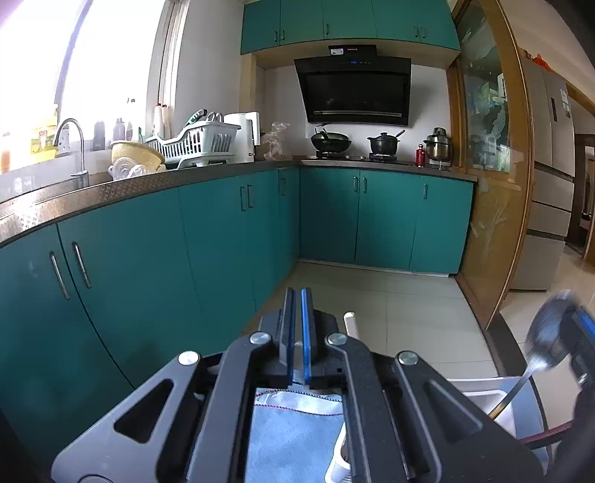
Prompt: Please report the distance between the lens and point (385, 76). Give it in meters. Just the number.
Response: 1.361

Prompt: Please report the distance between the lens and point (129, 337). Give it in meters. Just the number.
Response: 0.423

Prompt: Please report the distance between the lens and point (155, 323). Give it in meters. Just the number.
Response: 0.519

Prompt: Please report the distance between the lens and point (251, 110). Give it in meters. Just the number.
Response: 1.690

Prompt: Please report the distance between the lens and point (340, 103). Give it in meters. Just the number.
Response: 1.685

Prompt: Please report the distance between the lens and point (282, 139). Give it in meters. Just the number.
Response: 1.477

